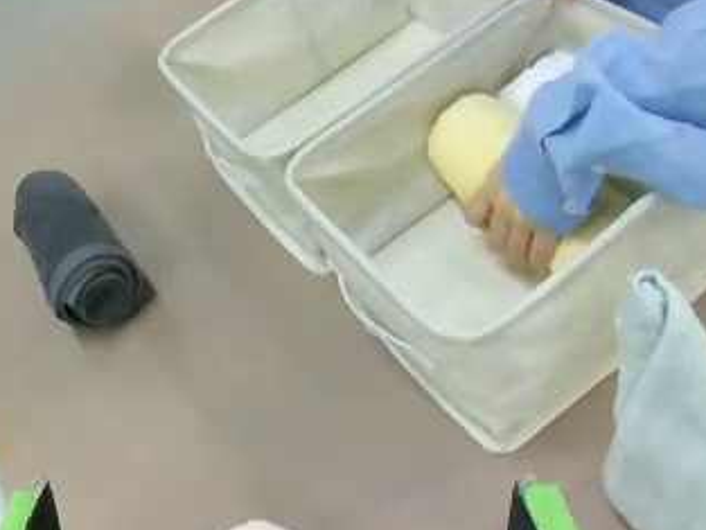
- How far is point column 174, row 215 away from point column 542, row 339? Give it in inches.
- I get 17.0 inches.
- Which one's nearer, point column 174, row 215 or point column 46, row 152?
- The closer one is point column 174, row 215.
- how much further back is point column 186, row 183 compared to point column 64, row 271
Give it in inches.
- 5.4 inches, approximately.
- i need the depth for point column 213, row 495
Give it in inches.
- Roughly 23.4 inches.
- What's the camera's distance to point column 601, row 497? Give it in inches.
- Approximately 20.2 inches.
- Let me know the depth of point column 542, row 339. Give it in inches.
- Looks like 18.8 inches.
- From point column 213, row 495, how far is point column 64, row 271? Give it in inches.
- Straight line: 9.2 inches.
